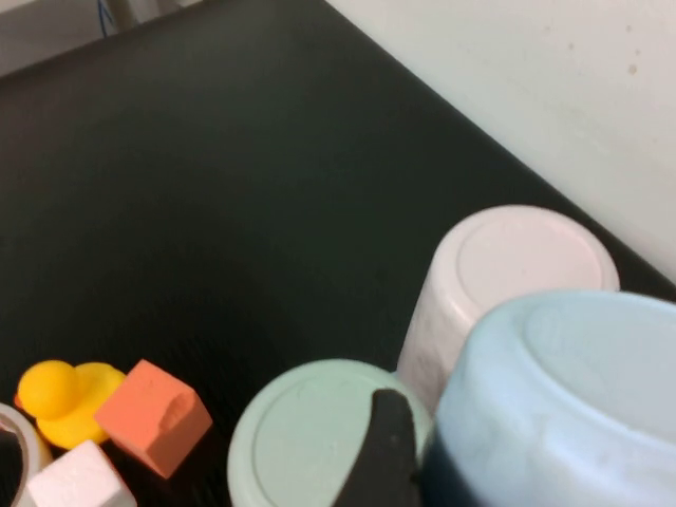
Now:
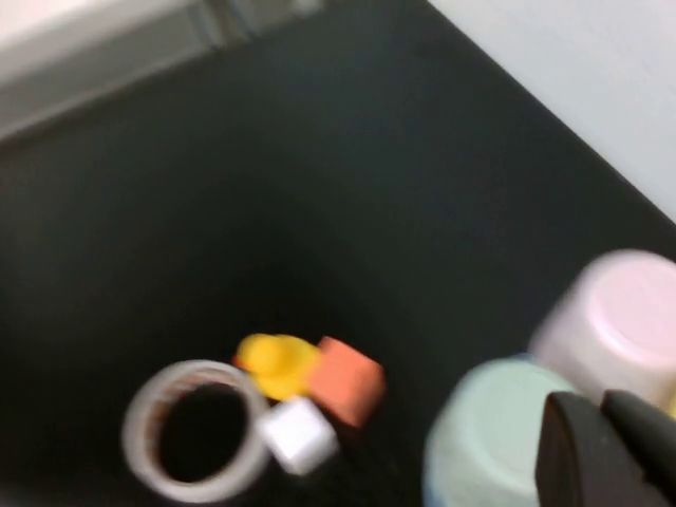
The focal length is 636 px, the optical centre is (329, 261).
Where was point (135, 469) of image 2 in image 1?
out of view
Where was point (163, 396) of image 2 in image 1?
out of view
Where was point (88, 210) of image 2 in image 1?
out of view
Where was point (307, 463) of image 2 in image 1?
out of view
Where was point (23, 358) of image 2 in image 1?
out of view
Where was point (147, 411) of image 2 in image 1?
out of view
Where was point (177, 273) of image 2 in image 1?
out of view
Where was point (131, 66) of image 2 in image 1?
out of view
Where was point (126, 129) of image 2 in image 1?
out of view
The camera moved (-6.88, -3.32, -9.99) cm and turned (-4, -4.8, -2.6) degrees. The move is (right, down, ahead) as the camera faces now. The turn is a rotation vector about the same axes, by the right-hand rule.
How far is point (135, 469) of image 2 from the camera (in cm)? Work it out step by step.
In image 1: out of view, so can't triangulate
Estimated depth ≈ 42.3 cm
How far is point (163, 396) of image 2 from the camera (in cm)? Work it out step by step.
In image 1: out of view, so can't triangulate
Estimated depth ≈ 45.5 cm
